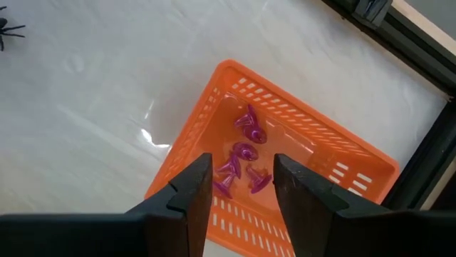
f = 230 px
Please estimate how far the orange basket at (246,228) lies ahead of the gripper tips along its pointing axis.
A. 3.0cm B. 1.7cm C. 9.4cm D. 5.3cm

D. 5.3cm

Along the direction of approach, how far does the small purple decoration at (246,122) lie ahead of the tips?
A. 6.7cm B. 9.7cm

B. 9.7cm

For this frame, decide whether the end effector is aligned with the small purple decoration at (246,122) to within 3cm.
A. Yes B. No

A. Yes

